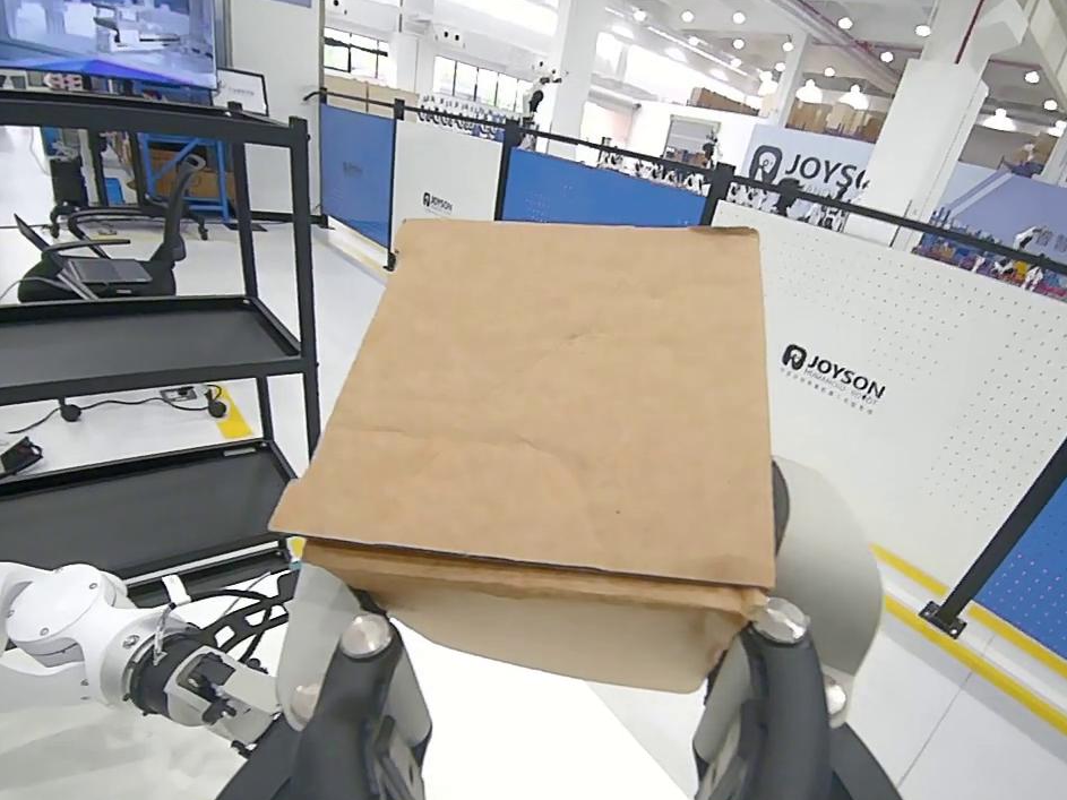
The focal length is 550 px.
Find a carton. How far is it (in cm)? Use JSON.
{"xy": [551, 461], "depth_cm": 9.3}
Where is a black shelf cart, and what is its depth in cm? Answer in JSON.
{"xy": [100, 347], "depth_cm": 77.9}
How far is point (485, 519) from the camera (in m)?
0.09
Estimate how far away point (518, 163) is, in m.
2.25
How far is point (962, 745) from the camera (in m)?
1.42
